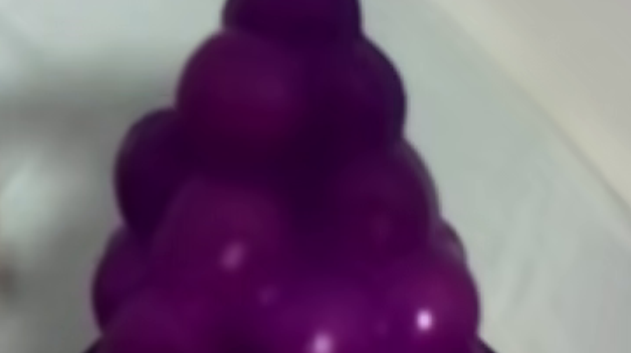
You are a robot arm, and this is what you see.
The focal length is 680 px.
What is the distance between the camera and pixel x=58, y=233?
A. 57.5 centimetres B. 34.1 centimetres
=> B. 34.1 centimetres
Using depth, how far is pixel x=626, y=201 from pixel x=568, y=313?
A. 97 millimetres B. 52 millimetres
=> A. 97 millimetres
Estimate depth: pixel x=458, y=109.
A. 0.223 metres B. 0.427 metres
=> B. 0.427 metres
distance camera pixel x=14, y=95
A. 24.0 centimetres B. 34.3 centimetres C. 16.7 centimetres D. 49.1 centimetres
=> B. 34.3 centimetres
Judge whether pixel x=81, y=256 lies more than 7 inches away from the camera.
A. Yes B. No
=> A. Yes
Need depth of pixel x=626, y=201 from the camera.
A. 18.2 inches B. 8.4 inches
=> A. 18.2 inches
